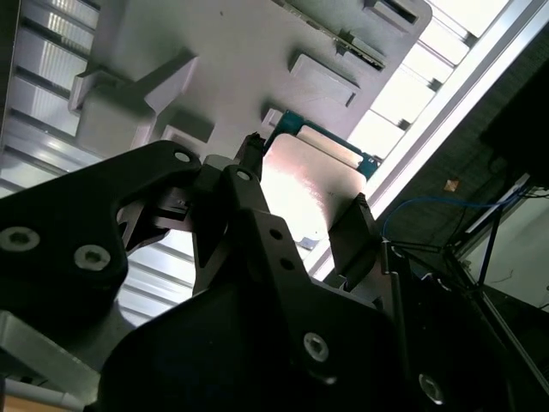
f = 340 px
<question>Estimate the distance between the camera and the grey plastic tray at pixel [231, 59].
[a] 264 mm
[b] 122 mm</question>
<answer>a</answer>
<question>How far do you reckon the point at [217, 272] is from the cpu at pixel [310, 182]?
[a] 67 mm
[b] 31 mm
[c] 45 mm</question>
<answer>a</answer>
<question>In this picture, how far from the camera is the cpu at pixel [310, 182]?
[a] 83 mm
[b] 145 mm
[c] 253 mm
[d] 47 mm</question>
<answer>b</answer>
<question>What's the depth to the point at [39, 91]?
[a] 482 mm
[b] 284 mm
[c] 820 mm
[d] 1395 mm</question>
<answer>b</answer>
